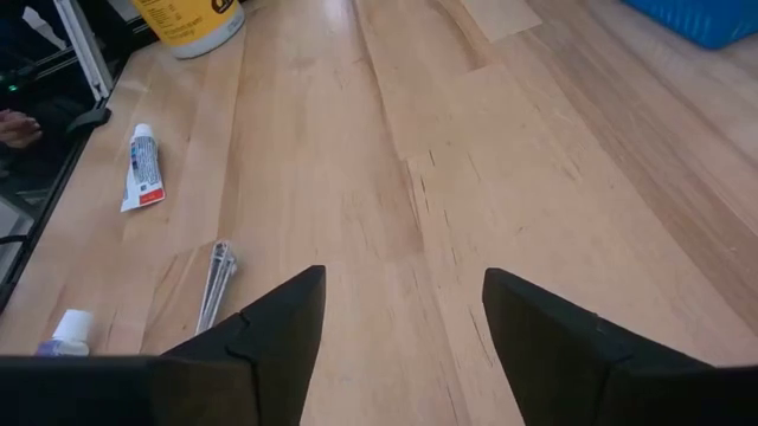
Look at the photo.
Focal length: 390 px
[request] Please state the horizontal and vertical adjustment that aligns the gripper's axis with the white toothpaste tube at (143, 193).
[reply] 8.1 inches left / 1.6 inches down
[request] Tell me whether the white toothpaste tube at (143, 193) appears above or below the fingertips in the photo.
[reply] above
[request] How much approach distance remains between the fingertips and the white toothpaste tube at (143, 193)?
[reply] approximately 8.4 inches
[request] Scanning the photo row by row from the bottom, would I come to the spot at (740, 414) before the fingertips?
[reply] yes
